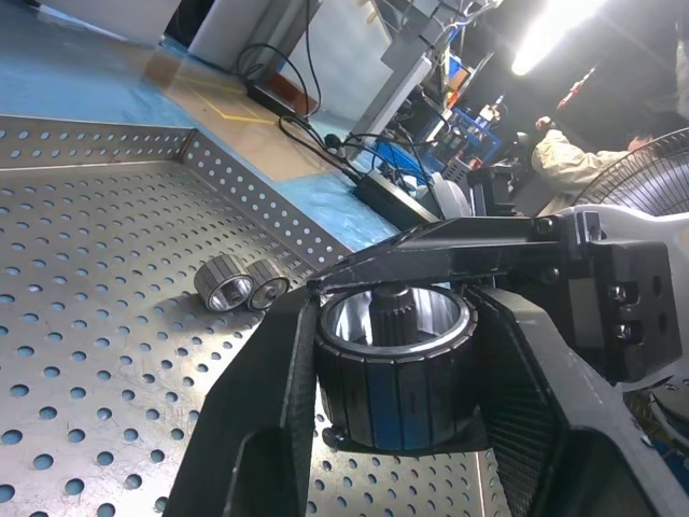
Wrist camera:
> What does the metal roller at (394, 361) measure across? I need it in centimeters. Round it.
That'd be about 3 cm.
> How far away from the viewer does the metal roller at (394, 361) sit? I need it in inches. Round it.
Roughly 3 in from the viewpoint.
